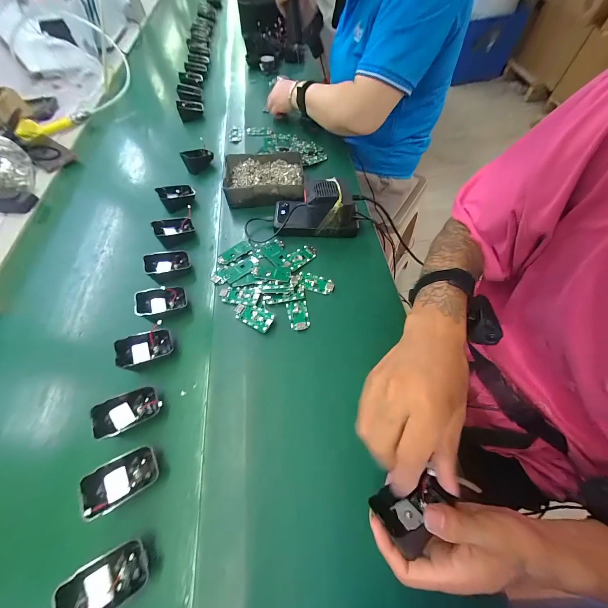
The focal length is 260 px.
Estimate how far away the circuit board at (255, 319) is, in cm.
38.5
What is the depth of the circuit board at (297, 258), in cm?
44.7
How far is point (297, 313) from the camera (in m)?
0.390
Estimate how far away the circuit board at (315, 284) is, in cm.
42.4
